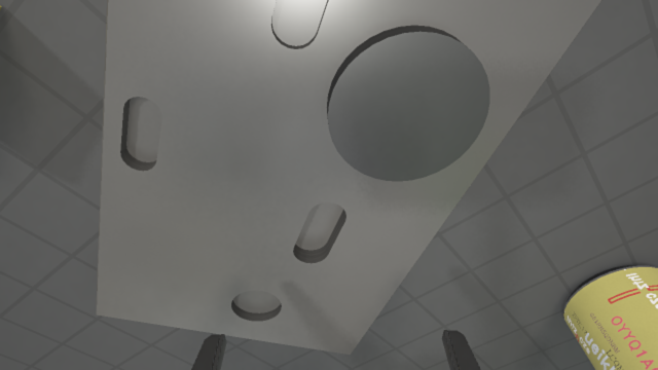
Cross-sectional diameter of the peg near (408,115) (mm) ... 49
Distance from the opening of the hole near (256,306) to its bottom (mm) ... 4
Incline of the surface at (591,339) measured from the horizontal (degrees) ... 90
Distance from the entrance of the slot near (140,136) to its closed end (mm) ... 5
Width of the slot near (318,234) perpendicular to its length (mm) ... 15
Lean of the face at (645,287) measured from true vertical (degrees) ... 0
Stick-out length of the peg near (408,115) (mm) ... 7
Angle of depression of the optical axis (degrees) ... 54
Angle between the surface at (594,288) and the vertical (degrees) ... 0
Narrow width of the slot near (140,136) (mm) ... 11
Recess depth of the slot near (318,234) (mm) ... 8
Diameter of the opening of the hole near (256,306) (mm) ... 23
